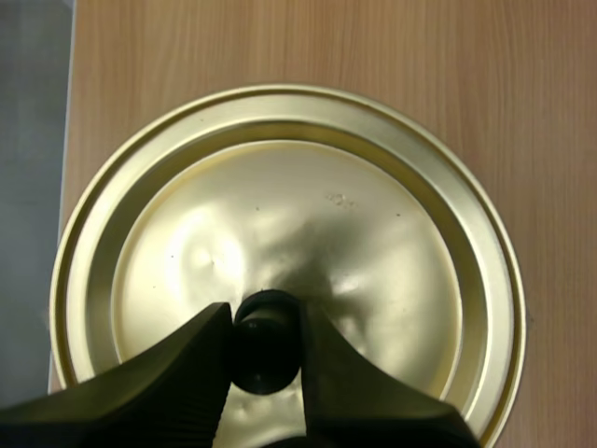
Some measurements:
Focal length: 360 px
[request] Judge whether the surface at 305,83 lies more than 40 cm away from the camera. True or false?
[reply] False
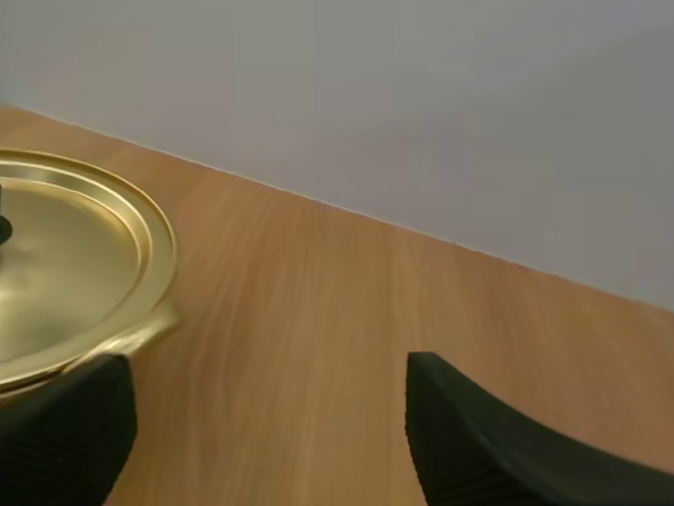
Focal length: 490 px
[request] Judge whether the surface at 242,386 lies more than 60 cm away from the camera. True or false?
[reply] False
